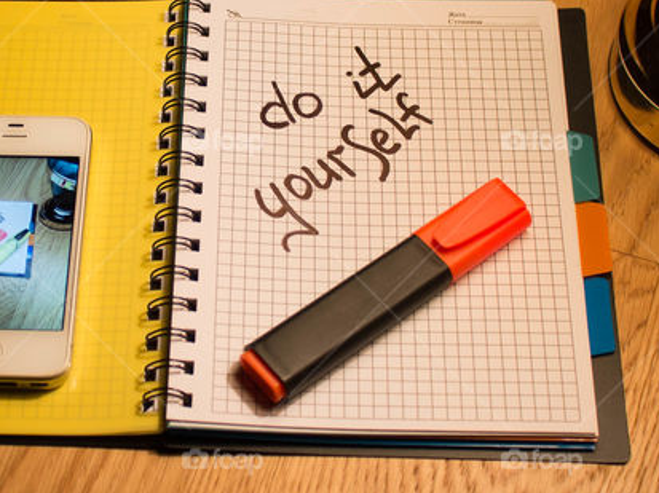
the orange highlighter marker estimated length = 120 millimetres
Euclidean the white smartphone at (0, 252)–the open notebook at (206, 216) = 80 millimetres
required jaw opening for the orange highlighter marker = 23 millimetres
the orange highlighter marker depth value = 417 millimetres
sensor-to-white smartphone distance = 428 millimetres
